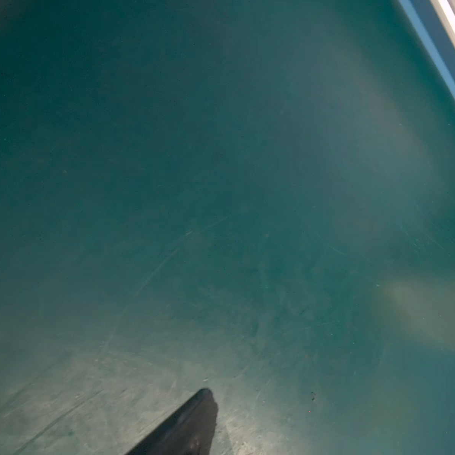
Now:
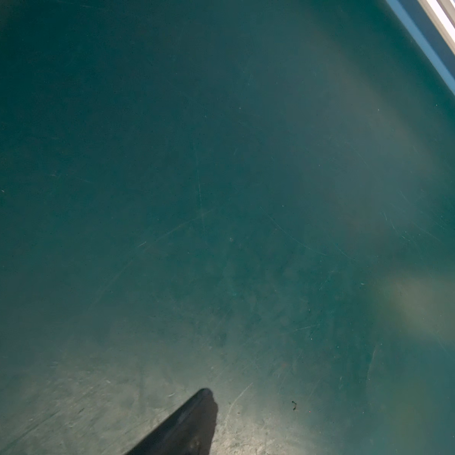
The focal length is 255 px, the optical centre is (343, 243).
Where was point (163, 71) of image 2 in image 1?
[216, 70]
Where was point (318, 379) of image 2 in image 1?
[335, 372]
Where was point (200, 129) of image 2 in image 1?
[245, 128]
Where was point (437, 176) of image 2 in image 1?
[446, 190]
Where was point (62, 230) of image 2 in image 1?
[117, 214]
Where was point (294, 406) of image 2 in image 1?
[313, 397]
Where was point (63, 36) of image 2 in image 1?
[129, 29]
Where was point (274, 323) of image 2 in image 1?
[300, 317]
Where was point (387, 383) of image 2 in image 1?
[394, 380]
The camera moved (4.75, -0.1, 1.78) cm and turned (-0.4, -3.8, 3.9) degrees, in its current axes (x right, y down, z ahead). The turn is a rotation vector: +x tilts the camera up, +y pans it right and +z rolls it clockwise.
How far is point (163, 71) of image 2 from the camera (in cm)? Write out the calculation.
Same point in image 1: (216, 70)
Lens distortion: small, but non-square pixels can throw off triangulation
Estimated depth ~ 22.7 cm
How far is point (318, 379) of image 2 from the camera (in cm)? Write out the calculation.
Same point in image 1: (335, 372)
Lens distortion: small, but non-square pixels can throw off triangulation
Estimated depth ~ 28.1 cm
